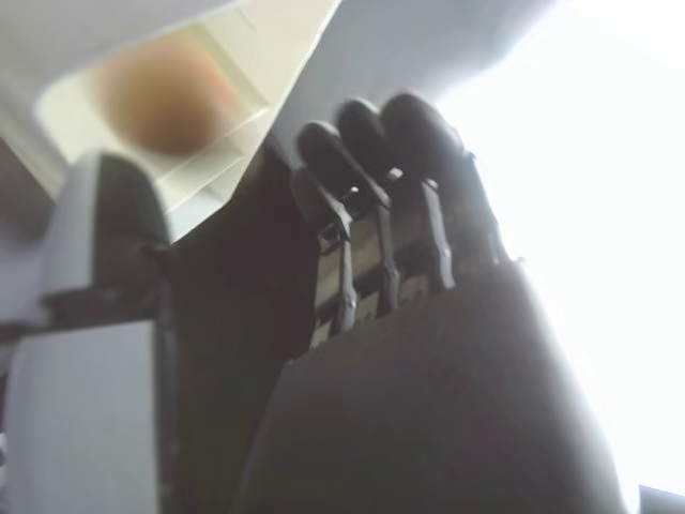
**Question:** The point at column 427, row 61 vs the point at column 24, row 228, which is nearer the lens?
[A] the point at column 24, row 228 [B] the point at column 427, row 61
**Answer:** [A]

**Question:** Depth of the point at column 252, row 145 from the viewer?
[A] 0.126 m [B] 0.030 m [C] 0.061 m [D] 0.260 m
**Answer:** [D]

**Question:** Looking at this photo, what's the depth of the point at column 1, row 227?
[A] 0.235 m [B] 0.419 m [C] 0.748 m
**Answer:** [A]

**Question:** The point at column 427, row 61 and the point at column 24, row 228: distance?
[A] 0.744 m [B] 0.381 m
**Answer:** [B]

